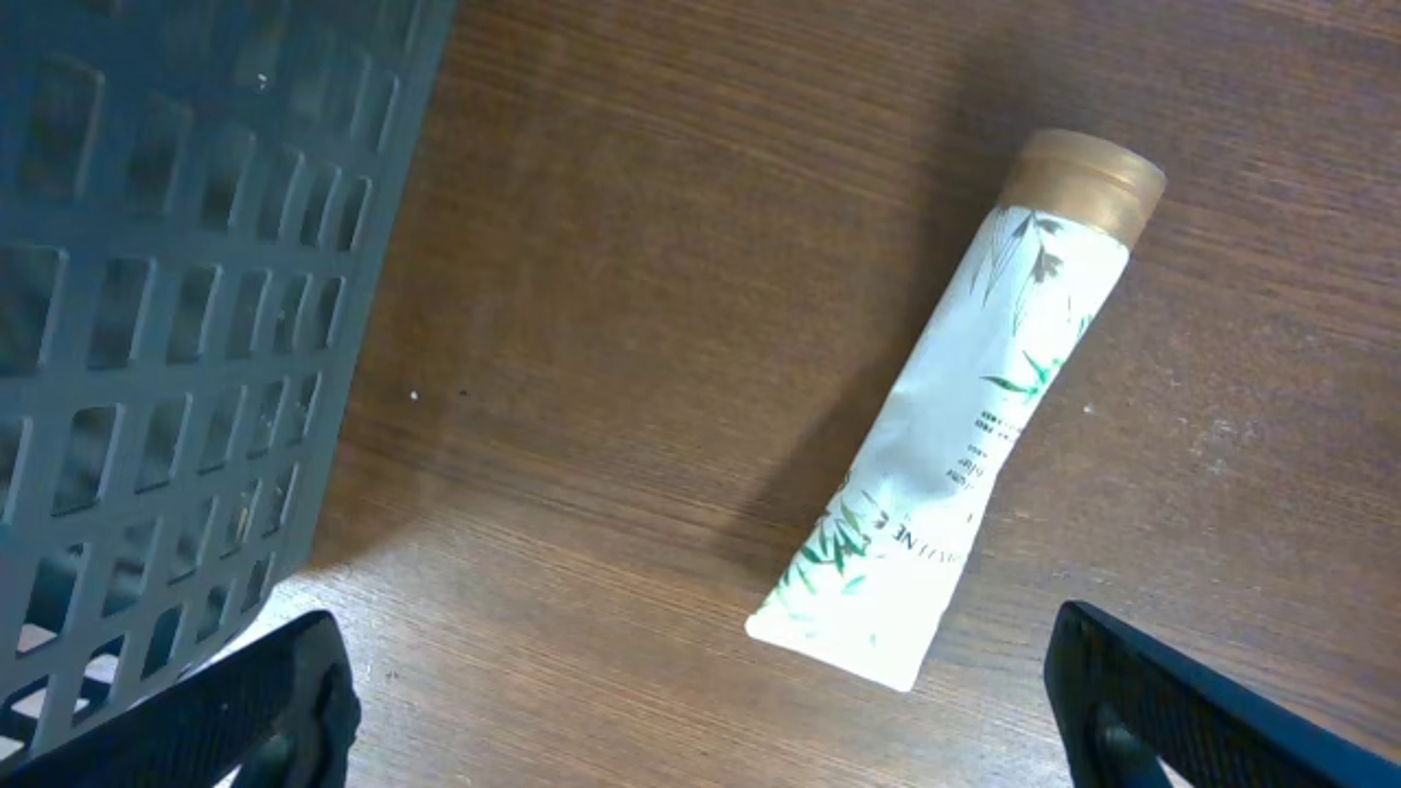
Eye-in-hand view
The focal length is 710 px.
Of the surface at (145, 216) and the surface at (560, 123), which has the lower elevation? The surface at (560, 123)
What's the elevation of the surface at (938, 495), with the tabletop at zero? About 0.034 metres
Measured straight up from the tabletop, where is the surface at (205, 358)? About 0.109 metres
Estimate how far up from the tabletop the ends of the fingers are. About 0.200 metres
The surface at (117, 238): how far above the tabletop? About 0.148 metres
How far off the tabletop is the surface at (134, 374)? About 0.134 metres
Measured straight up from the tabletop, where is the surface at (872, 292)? About 0.000 metres
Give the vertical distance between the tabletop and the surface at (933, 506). About 0.034 metres
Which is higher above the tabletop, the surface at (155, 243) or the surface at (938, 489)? The surface at (155, 243)
